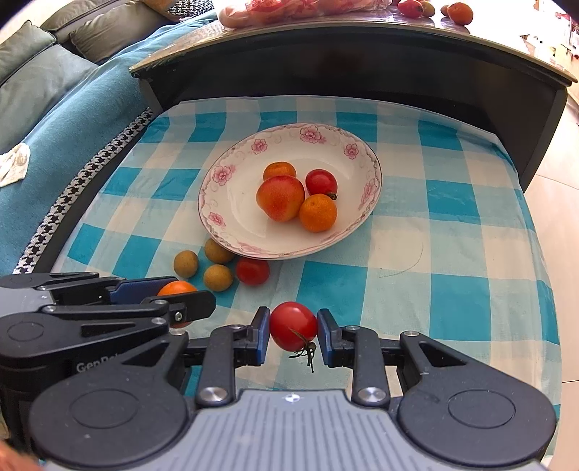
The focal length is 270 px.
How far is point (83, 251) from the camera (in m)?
0.292
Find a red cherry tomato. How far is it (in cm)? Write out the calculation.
Position in the image: (290, 316)
Edge pixels: (275, 308), (308, 342)
Span in pixels = sqrt((308 - 275)^2 + (342 - 308)^2) = 47 px
True span: about 2.5 cm
Depth = focal length * true span / span in pixels = 270 * 2.5 / 47 = 14.4 cm
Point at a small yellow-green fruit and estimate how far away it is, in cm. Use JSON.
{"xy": [185, 263], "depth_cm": 24.1}
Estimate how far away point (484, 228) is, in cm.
21.4
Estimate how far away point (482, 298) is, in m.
0.183
